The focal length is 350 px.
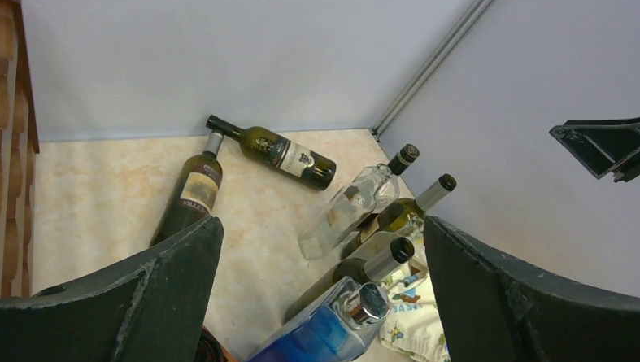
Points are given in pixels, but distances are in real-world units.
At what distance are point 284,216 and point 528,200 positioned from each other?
576 mm

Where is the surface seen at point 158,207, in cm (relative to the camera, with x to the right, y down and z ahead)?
(-28.2, 4.7, 61.4)

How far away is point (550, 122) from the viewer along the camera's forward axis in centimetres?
76.8

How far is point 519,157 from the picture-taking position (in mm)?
829

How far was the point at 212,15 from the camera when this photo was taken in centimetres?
57.2

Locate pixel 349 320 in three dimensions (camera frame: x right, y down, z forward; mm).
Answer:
(27, 130, 329)

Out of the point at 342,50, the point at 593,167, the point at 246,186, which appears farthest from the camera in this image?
the point at 342,50

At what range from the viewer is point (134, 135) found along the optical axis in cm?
68.5

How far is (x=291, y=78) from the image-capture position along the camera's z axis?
77.8cm

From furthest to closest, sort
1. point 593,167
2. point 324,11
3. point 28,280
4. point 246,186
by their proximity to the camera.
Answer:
point 246,186 > point 324,11 > point 28,280 > point 593,167

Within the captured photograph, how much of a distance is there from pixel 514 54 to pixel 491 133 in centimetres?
18.8

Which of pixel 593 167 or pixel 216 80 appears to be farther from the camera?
pixel 216 80

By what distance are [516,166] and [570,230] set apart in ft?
0.59

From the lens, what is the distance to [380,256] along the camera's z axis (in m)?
0.42

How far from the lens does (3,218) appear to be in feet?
1.00

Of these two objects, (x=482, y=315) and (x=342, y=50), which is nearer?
(x=482, y=315)

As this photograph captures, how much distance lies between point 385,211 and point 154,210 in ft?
1.33

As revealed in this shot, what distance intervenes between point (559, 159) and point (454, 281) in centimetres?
81.4

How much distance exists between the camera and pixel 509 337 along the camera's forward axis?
81mm

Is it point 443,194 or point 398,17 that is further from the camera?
point 398,17

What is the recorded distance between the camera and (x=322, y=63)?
78.1cm

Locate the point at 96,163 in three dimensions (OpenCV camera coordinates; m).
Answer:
(-0.391, -0.031, 0.610)

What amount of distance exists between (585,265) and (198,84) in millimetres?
891
